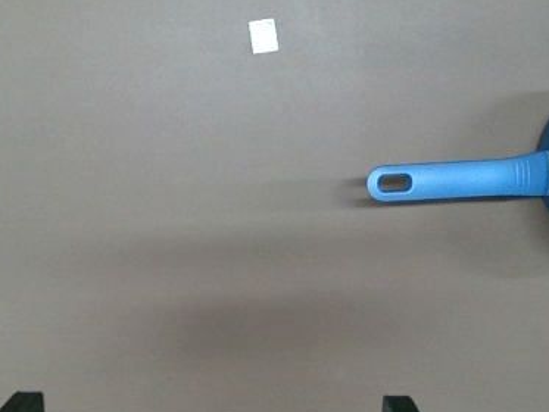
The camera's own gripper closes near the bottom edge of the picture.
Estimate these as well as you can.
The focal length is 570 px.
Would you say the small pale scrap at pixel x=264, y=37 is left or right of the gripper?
Right, that's it.
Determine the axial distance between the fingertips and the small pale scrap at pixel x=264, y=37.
Approximately 0.400 m.
